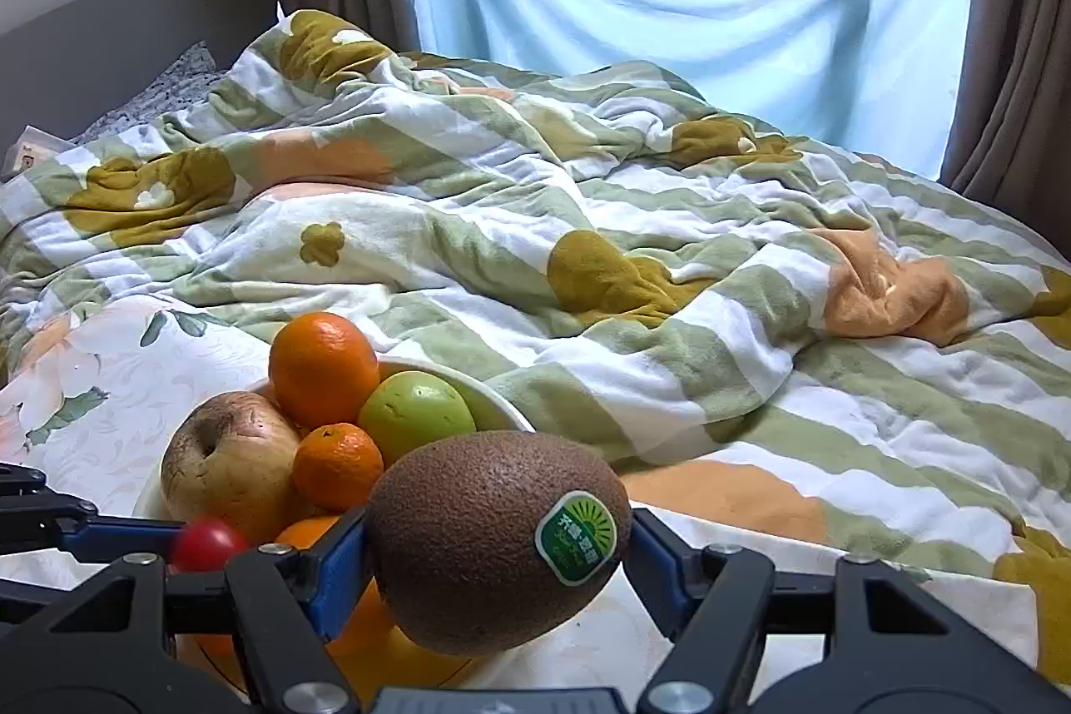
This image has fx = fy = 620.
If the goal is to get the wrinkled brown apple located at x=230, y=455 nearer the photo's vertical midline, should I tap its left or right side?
left
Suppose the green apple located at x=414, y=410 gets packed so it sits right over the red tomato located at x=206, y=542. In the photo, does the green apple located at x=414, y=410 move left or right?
left
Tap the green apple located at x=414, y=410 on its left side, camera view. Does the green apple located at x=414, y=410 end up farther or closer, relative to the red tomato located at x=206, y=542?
farther
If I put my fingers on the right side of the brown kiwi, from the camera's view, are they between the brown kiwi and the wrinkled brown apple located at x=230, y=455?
no
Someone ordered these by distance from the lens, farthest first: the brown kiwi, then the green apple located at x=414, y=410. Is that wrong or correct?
wrong
